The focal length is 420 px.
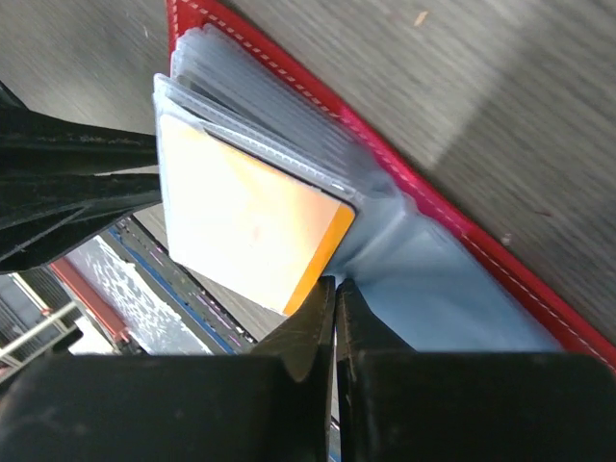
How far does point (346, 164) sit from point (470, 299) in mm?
48

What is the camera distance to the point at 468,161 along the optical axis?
0.089 metres

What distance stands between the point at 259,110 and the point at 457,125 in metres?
0.049

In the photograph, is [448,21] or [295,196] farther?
[295,196]

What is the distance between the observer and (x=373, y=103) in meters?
0.098

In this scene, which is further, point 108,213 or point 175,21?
point 108,213

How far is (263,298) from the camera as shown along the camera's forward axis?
0.514 ft

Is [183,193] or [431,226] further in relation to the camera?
[183,193]

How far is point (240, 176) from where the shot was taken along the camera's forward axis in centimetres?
11.3

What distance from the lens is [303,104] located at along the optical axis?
0.108 metres

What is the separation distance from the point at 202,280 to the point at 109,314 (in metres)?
0.512

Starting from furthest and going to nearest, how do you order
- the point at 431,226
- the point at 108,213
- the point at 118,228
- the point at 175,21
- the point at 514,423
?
the point at 118,228, the point at 108,213, the point at 175,21, the point at 431,226, the point at 514,423

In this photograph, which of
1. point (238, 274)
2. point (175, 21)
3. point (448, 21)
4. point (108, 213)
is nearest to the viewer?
point (448, 21)

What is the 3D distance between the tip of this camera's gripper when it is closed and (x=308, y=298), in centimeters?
3.0

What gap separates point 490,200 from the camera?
91 millimetres

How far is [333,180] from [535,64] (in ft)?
0.160

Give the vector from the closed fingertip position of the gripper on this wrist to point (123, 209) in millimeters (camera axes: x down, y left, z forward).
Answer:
(-29, 86, 31)

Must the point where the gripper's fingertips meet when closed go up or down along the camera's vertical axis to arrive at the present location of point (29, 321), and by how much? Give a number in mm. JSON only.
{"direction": "down", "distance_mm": 704}

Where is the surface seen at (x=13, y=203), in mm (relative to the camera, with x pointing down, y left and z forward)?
(-9, 93, 140)

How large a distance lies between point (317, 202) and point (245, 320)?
18.2cm

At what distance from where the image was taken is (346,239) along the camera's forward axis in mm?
113

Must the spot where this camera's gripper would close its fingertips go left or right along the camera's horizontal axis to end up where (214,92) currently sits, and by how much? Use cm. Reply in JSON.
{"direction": "left", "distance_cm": 3.3}

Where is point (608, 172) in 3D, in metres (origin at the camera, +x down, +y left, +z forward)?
(-0.011, -0.054, 0.070)

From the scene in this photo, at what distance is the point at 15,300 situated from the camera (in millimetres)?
3503

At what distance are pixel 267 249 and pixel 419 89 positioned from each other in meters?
0.068

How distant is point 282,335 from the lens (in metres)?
0.092

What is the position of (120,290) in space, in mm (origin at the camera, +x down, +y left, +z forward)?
(73, 228, 527)
